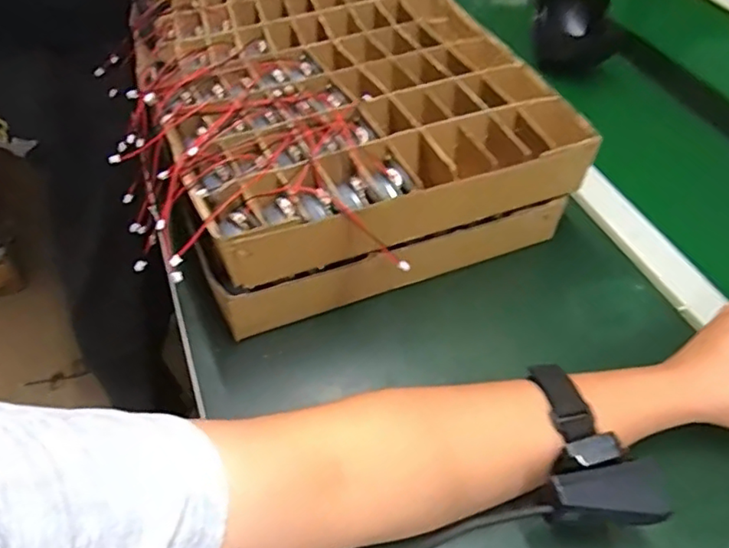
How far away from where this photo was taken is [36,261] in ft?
4.571

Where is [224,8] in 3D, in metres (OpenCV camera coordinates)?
(-0.144, -0.273, 0.597)

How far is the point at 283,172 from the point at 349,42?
7.93 inches

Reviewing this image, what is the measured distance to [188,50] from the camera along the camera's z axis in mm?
537

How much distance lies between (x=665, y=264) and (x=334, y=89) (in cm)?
32.7

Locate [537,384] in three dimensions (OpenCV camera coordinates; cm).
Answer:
(11.3, 7.2, 39.6)

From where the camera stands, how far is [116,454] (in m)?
0.234

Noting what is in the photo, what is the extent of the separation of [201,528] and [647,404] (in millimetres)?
288

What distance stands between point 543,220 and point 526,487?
0.241 metres

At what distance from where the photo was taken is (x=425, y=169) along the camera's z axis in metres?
0.494

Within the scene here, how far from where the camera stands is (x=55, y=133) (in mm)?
612

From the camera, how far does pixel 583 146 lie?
47.2 cm

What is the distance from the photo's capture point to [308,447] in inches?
12.85

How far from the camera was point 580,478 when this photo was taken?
0.349m

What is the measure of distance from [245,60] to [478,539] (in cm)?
44.0

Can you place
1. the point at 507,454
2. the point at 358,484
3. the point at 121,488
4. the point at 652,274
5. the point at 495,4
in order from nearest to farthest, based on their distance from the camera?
the point at 121,488, the point at 358,484, the point at 507,454, the point at 652,274, the point at 495,4

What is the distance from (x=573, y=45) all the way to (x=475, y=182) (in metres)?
0.393

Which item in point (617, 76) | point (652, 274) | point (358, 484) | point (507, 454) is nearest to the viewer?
point (358, 484)

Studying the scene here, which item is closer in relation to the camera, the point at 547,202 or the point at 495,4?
the point at 547,202

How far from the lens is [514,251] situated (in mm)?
537

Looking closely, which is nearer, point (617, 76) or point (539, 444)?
point (539, 444)

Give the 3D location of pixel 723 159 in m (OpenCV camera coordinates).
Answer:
(0.398, -0.128, 0.672)

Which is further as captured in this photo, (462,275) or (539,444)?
(462,275)
